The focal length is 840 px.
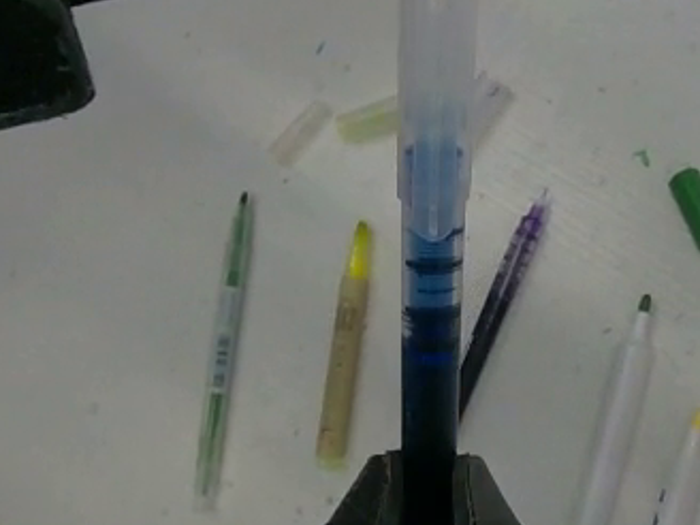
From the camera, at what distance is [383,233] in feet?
1.19

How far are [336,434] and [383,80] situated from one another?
0.16m

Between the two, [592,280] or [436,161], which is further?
[592,280]

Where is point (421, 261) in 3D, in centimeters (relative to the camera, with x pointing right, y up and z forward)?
(1.1, 0.0, 12.8)

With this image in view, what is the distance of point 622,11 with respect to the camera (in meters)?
0.34

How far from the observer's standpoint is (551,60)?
0.35 metres

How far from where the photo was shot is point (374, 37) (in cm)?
38.7

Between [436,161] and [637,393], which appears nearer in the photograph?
[436,161]

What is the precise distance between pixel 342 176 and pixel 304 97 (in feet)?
0.15

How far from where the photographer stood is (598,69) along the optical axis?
337mm

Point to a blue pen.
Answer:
(430,385)

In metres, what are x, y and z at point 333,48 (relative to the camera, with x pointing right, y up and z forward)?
(-0.006, 0.098, 0.396)

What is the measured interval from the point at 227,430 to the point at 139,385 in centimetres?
5.4

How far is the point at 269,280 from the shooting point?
0.38 metres

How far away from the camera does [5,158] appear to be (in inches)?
18.75

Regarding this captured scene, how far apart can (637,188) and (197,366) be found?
0.21m

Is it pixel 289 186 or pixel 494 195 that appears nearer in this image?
pixel 494 195

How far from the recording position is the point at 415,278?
12.9 centimetres
